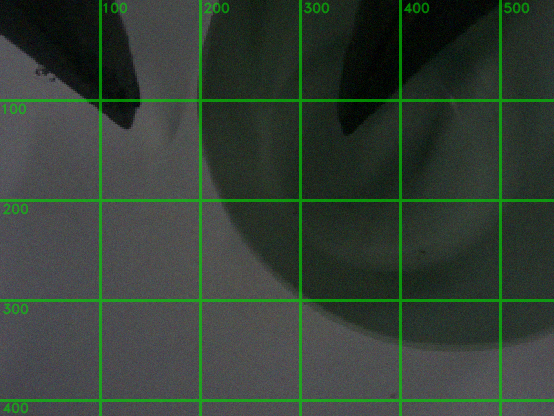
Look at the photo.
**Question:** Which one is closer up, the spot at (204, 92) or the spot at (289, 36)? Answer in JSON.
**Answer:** {"value": "spot at (204, 92)"}

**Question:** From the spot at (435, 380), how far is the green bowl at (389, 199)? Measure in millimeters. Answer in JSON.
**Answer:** {"value_mm": 68}

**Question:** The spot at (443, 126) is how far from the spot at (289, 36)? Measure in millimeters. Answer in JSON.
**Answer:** {"value_mm": 65}

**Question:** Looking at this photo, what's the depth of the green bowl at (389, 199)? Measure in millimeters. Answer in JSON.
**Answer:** {"value_mm": 127}

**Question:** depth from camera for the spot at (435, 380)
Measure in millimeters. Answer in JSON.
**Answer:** {"value_mm": 126}

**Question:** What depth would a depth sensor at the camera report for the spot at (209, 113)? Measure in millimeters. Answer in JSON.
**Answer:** {"value_mm": 96}

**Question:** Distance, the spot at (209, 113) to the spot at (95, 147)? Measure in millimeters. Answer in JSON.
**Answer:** {"value_mm": 57}

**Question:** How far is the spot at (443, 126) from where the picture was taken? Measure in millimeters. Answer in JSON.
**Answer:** {"value_mm": 129}

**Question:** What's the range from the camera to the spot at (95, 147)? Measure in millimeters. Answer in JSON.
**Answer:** {"value_mm": 128}

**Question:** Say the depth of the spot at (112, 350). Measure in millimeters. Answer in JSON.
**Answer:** {"value_mm": 126}

